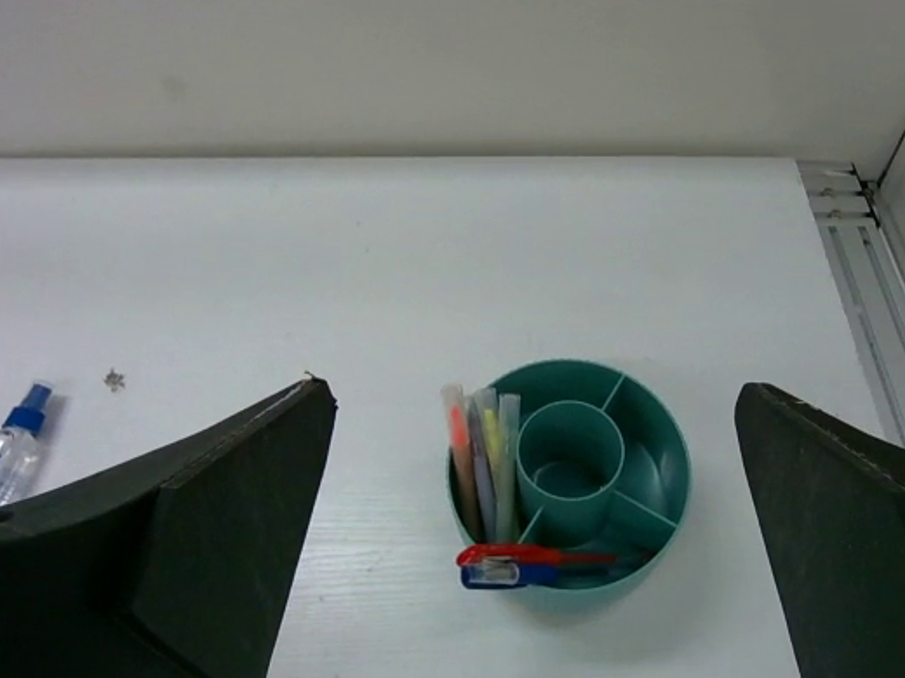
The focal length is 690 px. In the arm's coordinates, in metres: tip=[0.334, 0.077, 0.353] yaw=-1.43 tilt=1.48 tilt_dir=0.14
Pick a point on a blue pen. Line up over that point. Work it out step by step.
Blue pen: pixel (484, 478)
Spot straight below the gripper: (533, 656)
Offset right in the picture ≈ -0.031 m
Offset up in the picture ≈ 0.089 m
Picture right, in the arm's axes = (cos(yaw), sin(yaw)) = (cos(-1.43), sin(-1.43)) = (0.140, -0.990)
Picture up, in the arm's axes = (-sin(yaw), cos(yaw)) = (0.990, 0.140)
Move = offset right × picture right + offset up × picture up = -0.031 × (0.140, -0.990) + 0.089 × (0.990, 0.140) = (0.084, 0.043) m
New position = tip + move = (0.334, 0.077) + (0.084, 0.043) = (0.418, 0.120) m
Length of the move = √(0.084² + 0.043²) = 0.094 m
Lined up before the move (within 0.02 m)? 0.094 ≥ 0.02, so no
